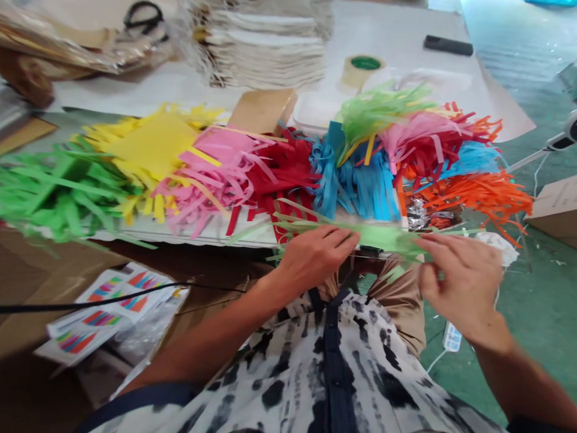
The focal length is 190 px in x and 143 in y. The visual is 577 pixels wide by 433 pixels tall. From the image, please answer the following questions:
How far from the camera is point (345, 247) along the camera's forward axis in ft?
0.818

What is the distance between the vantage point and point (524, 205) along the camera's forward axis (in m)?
0.248

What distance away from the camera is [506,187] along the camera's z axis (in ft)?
0.856

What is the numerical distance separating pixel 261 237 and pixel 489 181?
449 mm

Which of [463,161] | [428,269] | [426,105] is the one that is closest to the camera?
[428,269]

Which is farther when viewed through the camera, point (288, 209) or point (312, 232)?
point (288, 209)

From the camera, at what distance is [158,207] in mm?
408

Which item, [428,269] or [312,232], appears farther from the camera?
[312,232]

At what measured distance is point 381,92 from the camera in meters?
0.271

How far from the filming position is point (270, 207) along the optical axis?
34.9 cm

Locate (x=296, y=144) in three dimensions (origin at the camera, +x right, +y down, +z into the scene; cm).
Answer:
(1.8, -17.5, 35.8)

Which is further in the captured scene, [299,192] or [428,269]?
[299,192]

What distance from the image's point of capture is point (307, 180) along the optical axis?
0.342 metres

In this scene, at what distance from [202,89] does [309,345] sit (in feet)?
2.573

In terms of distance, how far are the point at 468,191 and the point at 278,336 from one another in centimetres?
52.2

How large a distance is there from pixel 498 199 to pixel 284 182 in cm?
40.2

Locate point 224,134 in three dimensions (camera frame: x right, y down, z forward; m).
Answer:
(-0.106, -0.192, 0.377)

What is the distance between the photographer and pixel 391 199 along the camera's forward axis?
32.7 centimetres

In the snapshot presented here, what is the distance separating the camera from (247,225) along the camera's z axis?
36.9 centimetres

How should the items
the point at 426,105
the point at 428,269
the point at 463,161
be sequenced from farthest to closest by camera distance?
1. the point at 463,161
2. the point at 426,105
3. the point at 428,269

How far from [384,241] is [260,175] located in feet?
0.861

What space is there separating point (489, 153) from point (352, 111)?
0.829ft

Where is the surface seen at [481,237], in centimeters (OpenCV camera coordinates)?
(34.7, 5.1, 26.5)
